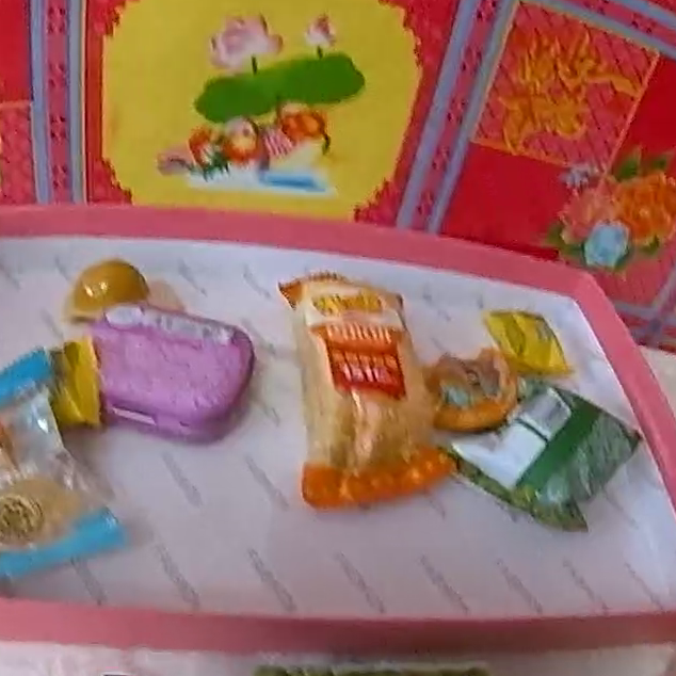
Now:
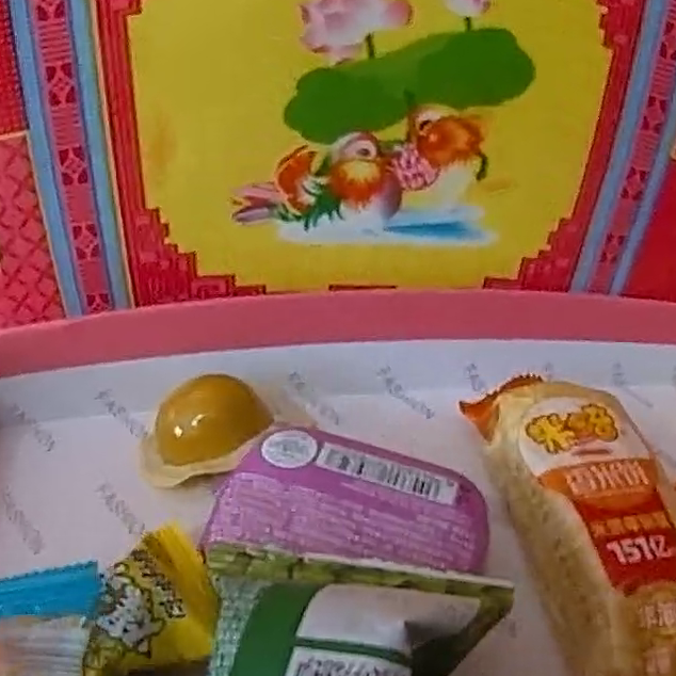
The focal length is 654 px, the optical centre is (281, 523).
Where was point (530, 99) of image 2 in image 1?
[360, 100]
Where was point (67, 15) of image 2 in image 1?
[66, 32]
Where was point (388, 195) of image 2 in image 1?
[260, 159]
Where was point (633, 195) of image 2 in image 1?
[440, 166]
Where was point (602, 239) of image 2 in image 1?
[417, 196]
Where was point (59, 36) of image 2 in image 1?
[59, 45]
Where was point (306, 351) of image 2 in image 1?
[198, 260]
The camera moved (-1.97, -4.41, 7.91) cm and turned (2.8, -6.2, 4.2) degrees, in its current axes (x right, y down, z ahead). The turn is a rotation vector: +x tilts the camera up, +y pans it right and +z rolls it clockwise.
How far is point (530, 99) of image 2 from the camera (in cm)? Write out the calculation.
Match in image 1: (360, 100)
Lens distortion: too large to triangulate
Depth: about 12.4 cm
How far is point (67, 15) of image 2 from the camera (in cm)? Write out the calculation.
Match in image 1: (66, 32)
Lens distortion: too large to triangulate
Depth: about 10.3 cm
